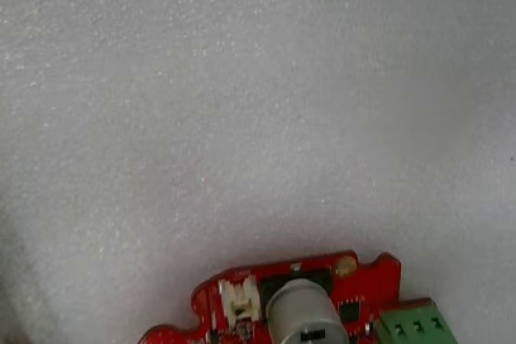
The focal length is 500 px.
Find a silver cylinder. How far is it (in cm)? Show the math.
Location: (302, 328)
Edge pixels: (272, 339), (337, 315)
Size in pixels = √((337 - 272)² + (339 - 315)²) = 69 px
Physical size ≈ 1.5 cm
Depth = focal length · physical size / size in pixels = 500 · 1.5 / 69 = 10.9 cm
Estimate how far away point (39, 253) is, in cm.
12.0
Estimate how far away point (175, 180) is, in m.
0.116
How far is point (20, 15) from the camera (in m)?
0.101
